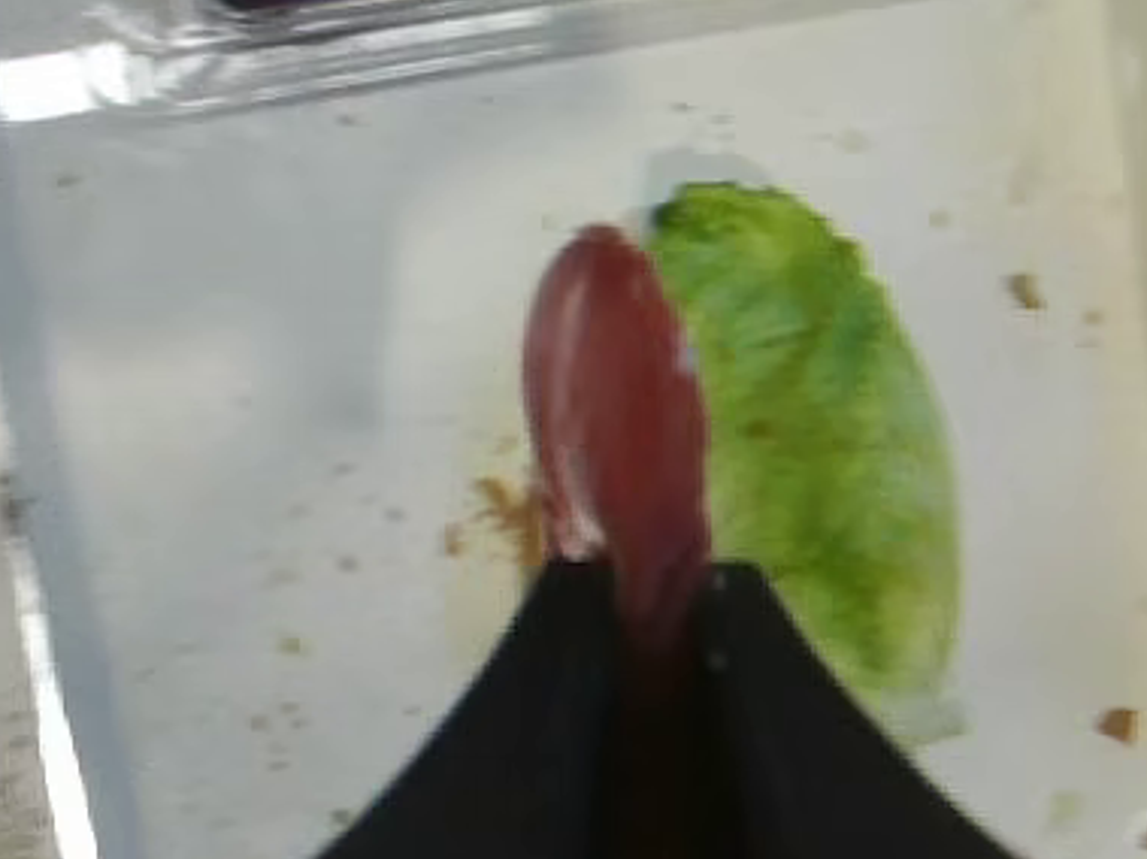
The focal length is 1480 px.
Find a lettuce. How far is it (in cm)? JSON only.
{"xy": [830, 473], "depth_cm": 27.4}
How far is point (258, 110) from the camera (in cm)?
26.7
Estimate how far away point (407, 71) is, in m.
0.276
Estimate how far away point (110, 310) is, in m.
0.258
